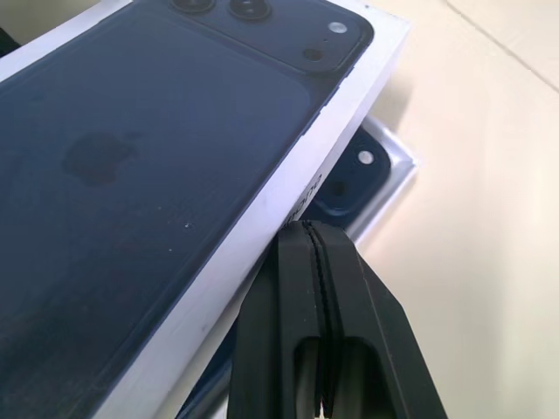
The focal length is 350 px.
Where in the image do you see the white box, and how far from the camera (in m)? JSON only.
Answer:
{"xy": [403, 161], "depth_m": 0.156}

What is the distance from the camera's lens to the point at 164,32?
0.375 ft

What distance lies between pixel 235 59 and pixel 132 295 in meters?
0.08

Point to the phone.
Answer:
(345,187)

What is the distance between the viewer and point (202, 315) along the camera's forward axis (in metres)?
0.07

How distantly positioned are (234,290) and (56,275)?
3.9cm

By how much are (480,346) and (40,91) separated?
0.586ft

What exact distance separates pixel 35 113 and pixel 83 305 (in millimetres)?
58

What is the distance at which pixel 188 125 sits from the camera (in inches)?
3.81

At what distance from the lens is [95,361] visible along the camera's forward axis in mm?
67

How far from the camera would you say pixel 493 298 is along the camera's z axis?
0.473 ft

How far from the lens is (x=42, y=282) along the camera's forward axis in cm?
7.3

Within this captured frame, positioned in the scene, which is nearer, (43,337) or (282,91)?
(43,337)

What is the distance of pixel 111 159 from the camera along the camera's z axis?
89mm

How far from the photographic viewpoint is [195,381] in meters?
0.08

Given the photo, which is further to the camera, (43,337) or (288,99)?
(288,99)

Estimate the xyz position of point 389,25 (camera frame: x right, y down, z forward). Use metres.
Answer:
(0.043, -0.070, 0.129)

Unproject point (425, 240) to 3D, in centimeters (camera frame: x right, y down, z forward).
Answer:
(6.4, 1.3, 14.6)
